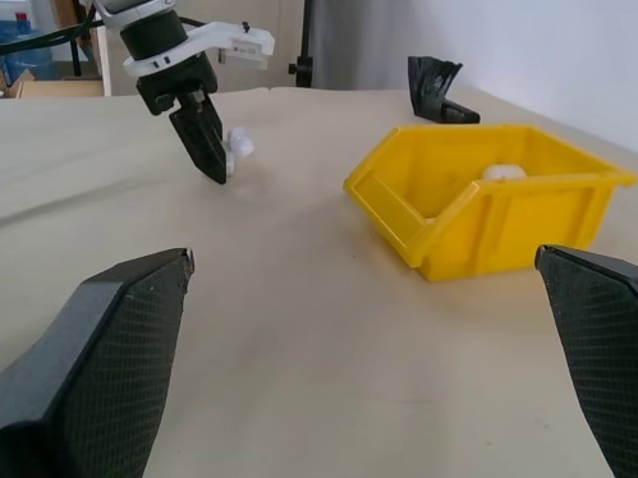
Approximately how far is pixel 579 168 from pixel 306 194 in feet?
0.753

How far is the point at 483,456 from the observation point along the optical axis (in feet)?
0.728

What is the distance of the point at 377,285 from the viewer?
1.117 feet

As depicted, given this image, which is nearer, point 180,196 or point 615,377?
point 615,377

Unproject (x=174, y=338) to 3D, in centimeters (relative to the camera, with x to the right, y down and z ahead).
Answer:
(-2.6, 1.8, 9.4)

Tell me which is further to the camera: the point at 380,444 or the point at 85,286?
the point at 380,444

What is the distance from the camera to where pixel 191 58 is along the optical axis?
40.5cm

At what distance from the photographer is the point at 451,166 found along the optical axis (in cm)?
43.8

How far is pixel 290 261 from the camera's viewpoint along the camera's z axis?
0.360 m

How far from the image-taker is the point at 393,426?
0.236 meters

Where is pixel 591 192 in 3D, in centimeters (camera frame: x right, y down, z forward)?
(19.1, -3.3, 34.5)

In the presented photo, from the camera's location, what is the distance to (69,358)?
0.204 feet

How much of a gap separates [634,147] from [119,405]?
2.595ft

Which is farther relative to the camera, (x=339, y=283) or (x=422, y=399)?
(x=339, y=283)

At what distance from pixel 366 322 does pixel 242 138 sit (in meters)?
0.248

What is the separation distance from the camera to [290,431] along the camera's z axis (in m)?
0.230

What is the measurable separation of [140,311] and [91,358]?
0.049 feet

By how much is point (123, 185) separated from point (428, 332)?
0.297 m

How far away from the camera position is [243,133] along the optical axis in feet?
1.593

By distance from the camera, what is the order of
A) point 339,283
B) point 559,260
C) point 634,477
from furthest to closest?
1. point 339,283
2. point 559,260
3. point 634,477

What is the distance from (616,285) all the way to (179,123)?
403 millimetres

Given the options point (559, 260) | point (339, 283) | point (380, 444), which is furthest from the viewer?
point (339, 283)

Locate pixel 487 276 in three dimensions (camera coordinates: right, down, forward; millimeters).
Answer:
(121, 27, 359)
